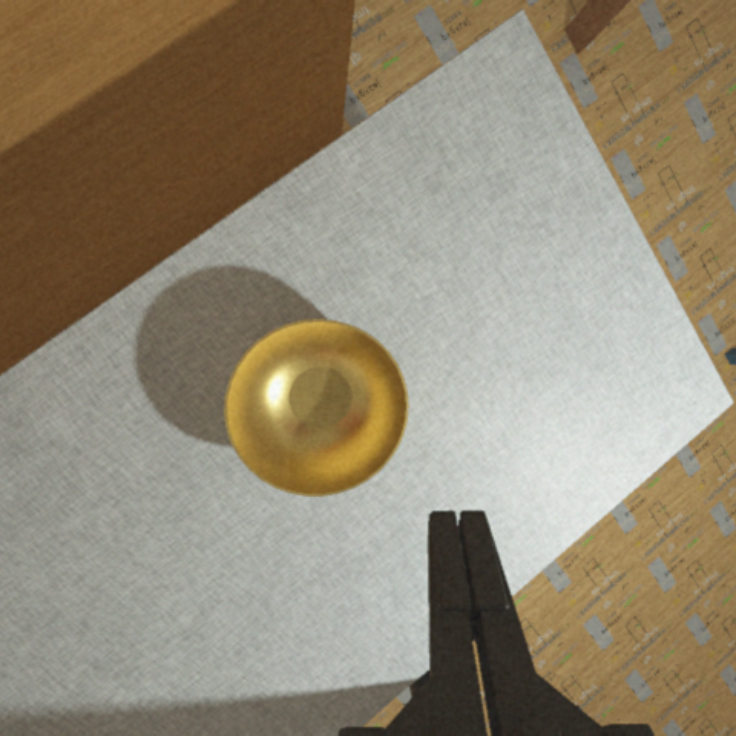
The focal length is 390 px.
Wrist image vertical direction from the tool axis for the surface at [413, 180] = up
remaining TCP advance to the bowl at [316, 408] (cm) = 30.6
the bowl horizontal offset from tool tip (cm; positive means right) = -11.0
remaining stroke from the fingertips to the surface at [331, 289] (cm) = 36.6
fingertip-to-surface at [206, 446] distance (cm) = 41.3
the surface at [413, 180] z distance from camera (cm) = 45.1
